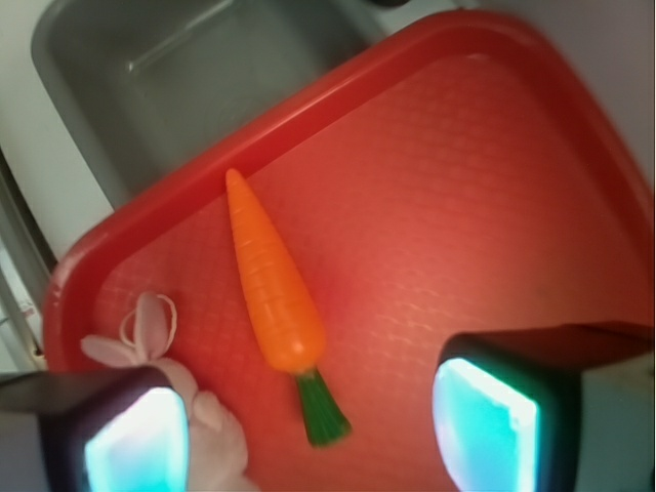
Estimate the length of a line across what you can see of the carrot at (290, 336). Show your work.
Physical size ≈ 13.2 cm
Edge pixels: (226, 174), (333, 441)
Apparent size = √((333 - 226)² + (441 - 174)²) = 288 px
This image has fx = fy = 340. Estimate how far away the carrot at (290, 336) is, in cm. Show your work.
Depth = focal length · physical size / apparent size = 340 · 13.2 / 288 = 15.6 cm
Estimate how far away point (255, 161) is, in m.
0.16
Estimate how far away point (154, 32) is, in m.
0.18
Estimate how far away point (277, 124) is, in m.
0.16
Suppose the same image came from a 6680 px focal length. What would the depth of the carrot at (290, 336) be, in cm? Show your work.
Depth = focal length · physical size / apparent size = 6680 · 13.2 / 288 = 306.2 cm
